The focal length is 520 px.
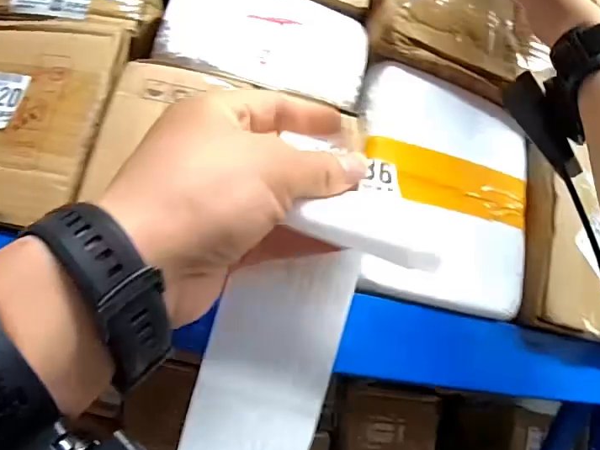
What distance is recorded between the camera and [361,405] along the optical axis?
1.653ft

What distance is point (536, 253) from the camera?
0.347 m

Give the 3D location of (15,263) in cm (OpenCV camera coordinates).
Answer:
(-7.9, 0.8, 12.8)

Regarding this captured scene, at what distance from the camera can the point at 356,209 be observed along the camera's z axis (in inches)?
12.84

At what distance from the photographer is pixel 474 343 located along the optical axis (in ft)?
1.099

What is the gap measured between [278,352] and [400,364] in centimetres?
11.8

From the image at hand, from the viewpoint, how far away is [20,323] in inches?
4.77

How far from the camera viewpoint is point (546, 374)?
33.0cm

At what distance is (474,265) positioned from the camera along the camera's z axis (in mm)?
334

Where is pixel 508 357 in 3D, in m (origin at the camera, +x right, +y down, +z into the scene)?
(0.146, 0.089, 0.333)

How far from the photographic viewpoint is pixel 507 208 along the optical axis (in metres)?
0.358

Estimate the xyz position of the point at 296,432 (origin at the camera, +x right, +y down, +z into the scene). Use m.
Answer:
(-0.002, 0.097, 0.229)

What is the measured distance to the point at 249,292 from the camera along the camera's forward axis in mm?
241
